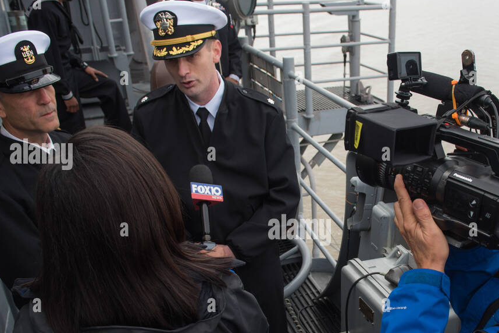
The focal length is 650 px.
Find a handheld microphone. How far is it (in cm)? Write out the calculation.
Position in the image: (204, 198)
Edges: (200, 165), (210, 249)
Size in the image = sqrt((210 - 200)^2 + (249 - 165)^2) = 85 px
Actual size ≈ 22.8 cm
Depth = focal length * actual size / size in the image = 650 * 22.8 / 85 = 174.4 cm
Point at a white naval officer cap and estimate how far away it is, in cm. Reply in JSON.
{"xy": [10, 64], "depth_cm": 184.3}
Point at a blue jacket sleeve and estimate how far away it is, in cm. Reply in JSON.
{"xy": [414, 326], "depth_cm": 137.4}
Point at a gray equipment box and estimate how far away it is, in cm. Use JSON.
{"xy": [370, 316], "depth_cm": 206.4}
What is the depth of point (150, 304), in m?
1.304
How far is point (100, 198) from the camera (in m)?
1.250
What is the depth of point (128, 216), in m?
1.266
